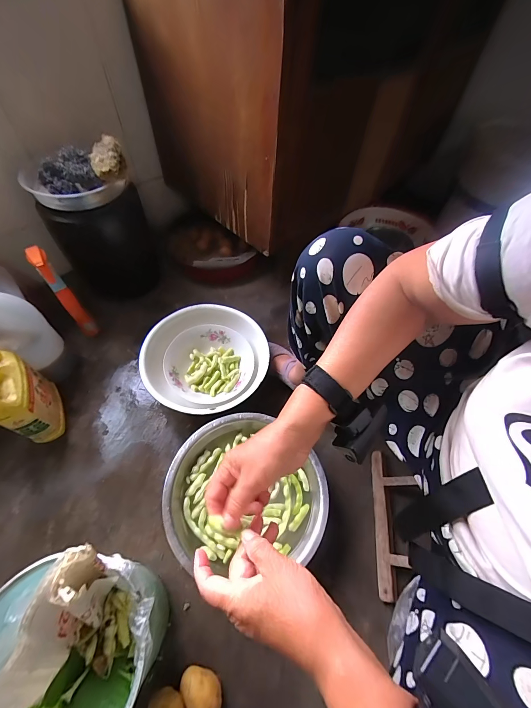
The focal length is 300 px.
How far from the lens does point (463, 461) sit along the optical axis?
302 mm

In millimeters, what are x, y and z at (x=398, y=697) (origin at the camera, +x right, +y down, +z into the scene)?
(82, 212, 184)

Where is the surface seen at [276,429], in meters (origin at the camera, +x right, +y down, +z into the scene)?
(0.011, 0.076, 0.300)

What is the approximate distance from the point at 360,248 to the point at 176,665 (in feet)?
2.300

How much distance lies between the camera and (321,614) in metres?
0.211

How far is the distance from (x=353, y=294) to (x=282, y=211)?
68.8 cm

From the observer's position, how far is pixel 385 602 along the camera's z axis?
0.538 meters

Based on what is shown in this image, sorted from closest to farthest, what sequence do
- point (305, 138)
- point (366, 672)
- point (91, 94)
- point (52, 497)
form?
1. point (366, 672)
2. point (52, 497)
3. point (305, 138)
4. point (91, 94)

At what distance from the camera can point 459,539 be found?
0.306 meters

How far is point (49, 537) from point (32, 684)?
314 mm

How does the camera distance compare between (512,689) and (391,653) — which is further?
(391,653)

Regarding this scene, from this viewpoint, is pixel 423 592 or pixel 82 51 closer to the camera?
pixel 423 592

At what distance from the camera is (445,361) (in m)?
0.375

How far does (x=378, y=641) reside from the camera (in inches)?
20.58

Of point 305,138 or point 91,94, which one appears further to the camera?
point 91,94

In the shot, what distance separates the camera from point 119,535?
1.932 ft

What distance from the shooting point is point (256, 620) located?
8.64 inches

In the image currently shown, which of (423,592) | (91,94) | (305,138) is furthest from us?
(91,94)

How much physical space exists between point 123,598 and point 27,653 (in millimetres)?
128

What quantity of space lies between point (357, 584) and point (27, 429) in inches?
28.21

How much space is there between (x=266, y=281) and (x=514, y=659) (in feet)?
2.945

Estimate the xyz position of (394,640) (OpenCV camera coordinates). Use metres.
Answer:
(0.224, 0.496, 0.515)

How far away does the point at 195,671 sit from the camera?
0.463 metres
